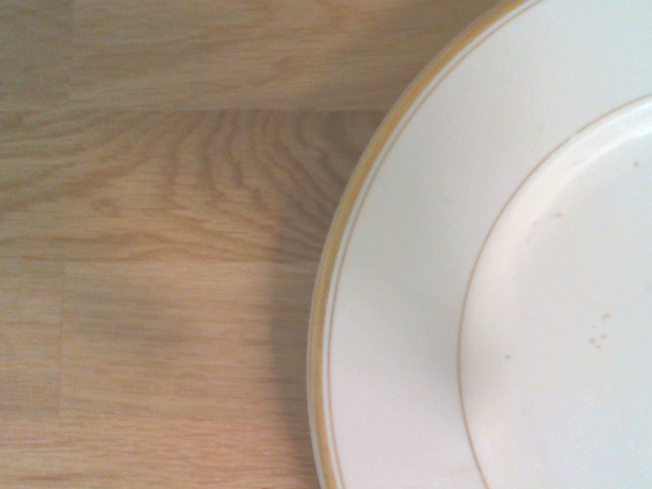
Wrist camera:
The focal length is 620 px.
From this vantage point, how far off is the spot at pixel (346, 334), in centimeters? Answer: The spot at pixel (346, 334) sits about 17.4 centimeters away.
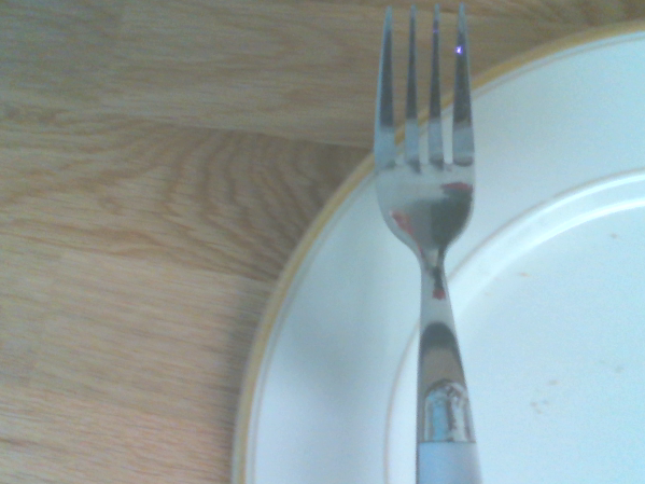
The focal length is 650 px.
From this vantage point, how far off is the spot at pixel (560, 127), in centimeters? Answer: The spot at pixel (560, 127) sits about 19.1 centimeters away.
